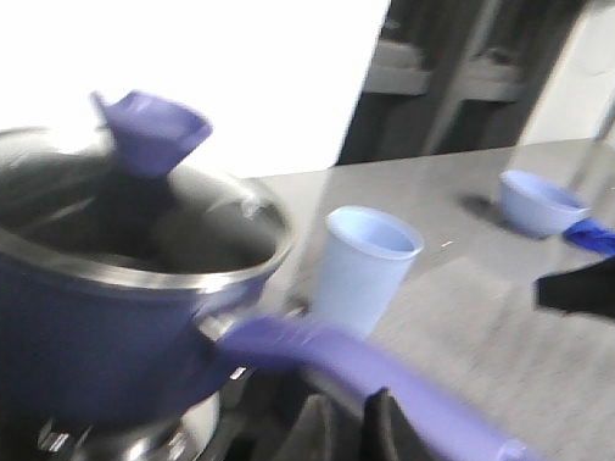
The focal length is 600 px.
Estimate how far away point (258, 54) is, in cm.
66.8
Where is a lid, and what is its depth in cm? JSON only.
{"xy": [50, 198], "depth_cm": 29.2}
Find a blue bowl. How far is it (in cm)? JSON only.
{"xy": [537, 206], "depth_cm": 87.3}
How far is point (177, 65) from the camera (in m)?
0.59
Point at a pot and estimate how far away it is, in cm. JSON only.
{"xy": [104, 332], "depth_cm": 25.4}
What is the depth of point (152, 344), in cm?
26.4
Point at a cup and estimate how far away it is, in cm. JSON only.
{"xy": [345, 289], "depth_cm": 48.6}
